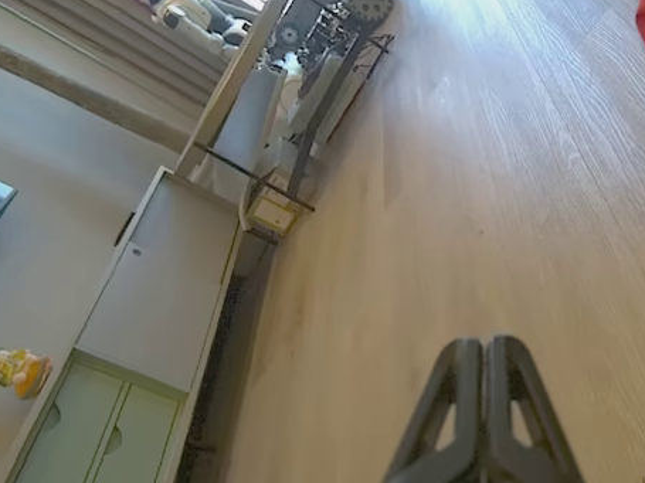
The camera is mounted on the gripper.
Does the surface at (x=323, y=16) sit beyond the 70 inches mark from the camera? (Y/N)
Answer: Y.
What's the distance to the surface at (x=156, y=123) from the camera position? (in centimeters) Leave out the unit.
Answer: 316.1
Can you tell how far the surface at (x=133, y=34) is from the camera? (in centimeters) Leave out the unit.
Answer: 378.0
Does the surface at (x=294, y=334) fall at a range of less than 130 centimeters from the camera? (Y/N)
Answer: N.
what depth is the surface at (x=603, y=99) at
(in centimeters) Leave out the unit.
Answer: 104.6
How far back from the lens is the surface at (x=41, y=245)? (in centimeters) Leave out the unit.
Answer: 280.1
